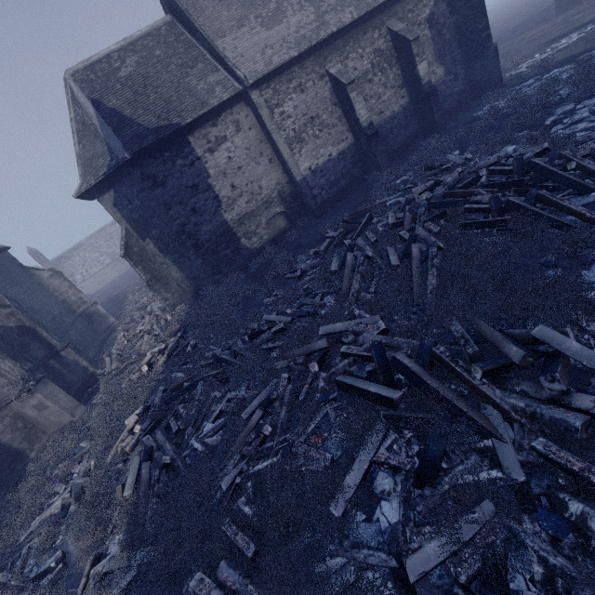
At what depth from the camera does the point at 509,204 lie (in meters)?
7.02

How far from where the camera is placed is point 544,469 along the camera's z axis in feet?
10.9

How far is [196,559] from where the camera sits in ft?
15.1

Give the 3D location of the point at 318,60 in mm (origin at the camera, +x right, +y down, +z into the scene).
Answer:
(1015, -11482, 14438)

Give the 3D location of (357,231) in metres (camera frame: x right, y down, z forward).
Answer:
(2.22, -2.46, 10.99)

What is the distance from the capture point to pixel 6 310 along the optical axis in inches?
482

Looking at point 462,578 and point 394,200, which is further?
point 394,200

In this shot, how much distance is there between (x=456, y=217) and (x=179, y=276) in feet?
44.9

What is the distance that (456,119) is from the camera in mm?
17625

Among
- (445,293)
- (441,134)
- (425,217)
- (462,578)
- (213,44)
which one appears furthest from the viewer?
(441,134)

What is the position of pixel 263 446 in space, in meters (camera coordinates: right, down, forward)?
(-0.65, 2.87, 5.71)

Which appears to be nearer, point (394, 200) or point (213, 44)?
point (394, 200)

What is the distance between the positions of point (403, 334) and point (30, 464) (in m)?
13.3

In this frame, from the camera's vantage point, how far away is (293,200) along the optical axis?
16.5 m

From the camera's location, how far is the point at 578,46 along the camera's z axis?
16125 millimetres

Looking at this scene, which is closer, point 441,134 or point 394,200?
point 394,200

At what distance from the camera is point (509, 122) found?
12.8 m

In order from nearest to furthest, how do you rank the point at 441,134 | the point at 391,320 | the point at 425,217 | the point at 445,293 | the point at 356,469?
the point at 356,469
the point at 445,293
the point at 391,320
the point at 425,217
the point at 441,134

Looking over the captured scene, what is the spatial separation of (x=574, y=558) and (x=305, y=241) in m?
13.2

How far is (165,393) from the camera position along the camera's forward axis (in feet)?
29.0

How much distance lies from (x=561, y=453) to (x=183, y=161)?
51.0 ft

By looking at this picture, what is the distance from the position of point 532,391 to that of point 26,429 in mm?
15101

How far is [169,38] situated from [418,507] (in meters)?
20.2
